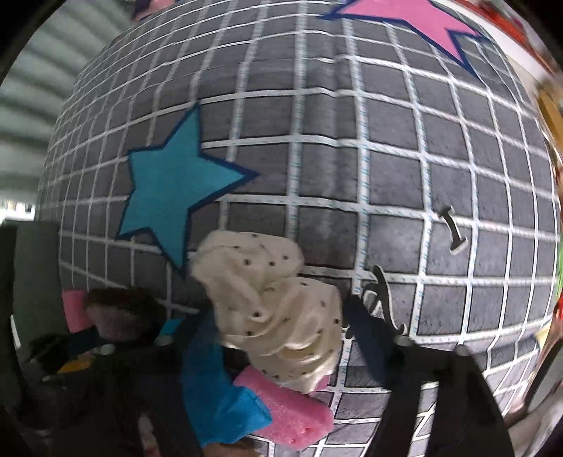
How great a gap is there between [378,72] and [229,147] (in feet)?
0.361

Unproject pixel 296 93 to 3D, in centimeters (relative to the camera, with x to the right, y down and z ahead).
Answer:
(0.7, -9.0, 11.1)

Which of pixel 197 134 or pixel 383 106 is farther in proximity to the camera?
pixel 197 134

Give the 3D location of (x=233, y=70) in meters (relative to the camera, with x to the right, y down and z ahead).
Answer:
(-0.036, -0.122, 0.118)

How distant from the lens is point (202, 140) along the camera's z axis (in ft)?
0.402

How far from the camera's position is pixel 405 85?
0.098 metres

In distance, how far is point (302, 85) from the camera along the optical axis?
110 millimetres

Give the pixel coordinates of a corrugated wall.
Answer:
(35, 88)

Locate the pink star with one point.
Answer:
(415, 17)

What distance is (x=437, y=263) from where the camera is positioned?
0.098 m

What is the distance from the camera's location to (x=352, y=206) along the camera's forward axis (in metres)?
0.106

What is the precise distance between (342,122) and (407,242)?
7.5cm

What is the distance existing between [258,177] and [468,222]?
0.127 meters

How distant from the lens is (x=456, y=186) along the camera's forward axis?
95mm

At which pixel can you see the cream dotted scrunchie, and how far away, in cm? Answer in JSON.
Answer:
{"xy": [274, 309], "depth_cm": 8.8}

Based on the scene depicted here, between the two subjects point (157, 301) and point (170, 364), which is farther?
point (157, 301)

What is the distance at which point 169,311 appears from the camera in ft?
0.418

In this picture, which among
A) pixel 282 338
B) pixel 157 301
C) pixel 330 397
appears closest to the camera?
pixel 282 338

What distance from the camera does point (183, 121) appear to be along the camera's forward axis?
0.126 metres

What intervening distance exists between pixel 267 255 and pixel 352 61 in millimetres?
138
